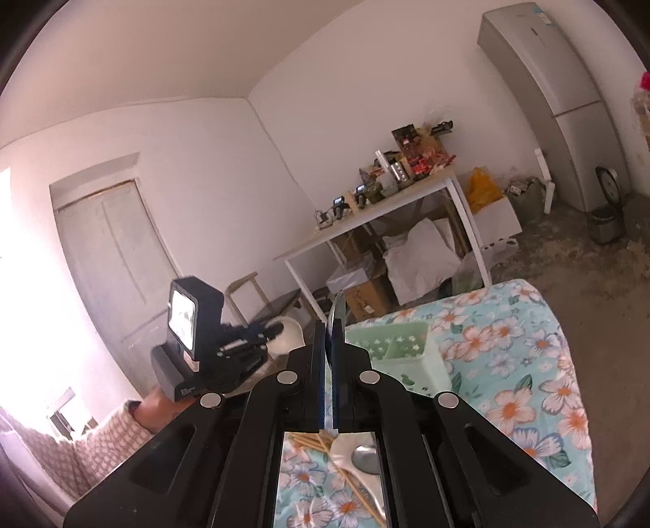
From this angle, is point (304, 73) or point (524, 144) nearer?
point (524, 144)

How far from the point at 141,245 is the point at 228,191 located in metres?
0.91

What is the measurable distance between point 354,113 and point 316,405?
244.6 centimetres

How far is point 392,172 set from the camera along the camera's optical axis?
4.622 ft

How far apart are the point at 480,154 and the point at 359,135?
110.3 centimetres

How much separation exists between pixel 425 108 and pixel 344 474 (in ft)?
7.51

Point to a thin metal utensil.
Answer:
[340,306]

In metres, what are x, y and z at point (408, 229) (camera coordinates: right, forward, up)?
(0.601, 1.911, 0.302)

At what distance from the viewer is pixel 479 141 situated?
1.59 m

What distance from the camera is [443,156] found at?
1577 mm

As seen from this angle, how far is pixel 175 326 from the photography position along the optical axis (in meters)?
0.21

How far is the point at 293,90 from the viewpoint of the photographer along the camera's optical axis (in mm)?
2175

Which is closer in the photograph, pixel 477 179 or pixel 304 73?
pixel 477 179

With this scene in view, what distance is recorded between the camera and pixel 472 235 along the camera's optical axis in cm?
95.9

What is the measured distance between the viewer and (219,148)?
206.4 centimetres

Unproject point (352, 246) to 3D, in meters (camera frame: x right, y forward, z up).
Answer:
(0.163, 2.024, 0.171)

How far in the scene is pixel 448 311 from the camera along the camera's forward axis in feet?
1.38

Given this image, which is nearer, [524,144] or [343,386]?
[343,386]
